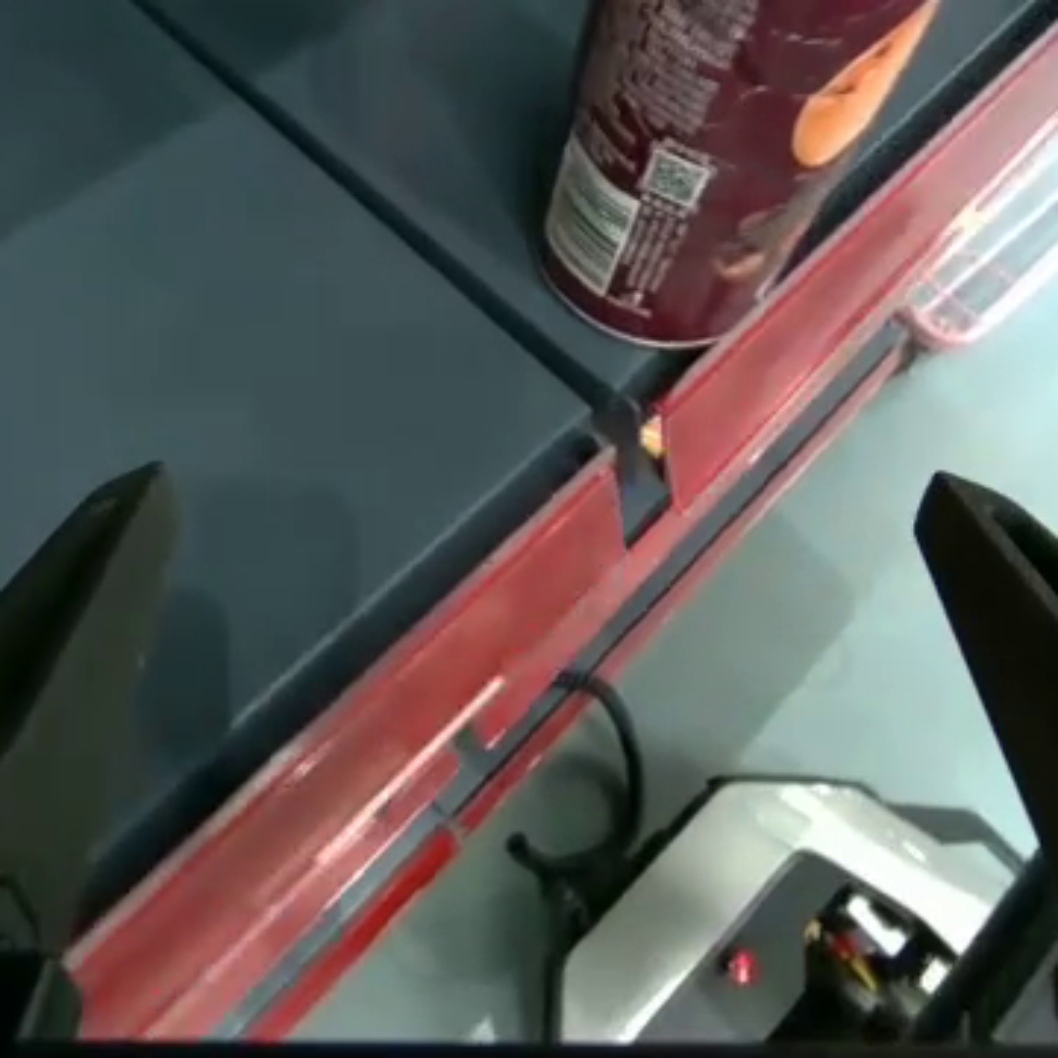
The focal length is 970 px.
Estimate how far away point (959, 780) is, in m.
1.216
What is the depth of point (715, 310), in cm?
23.5
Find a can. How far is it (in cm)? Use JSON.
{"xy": [733, 89], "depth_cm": 17.8}
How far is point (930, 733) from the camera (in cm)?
122.7
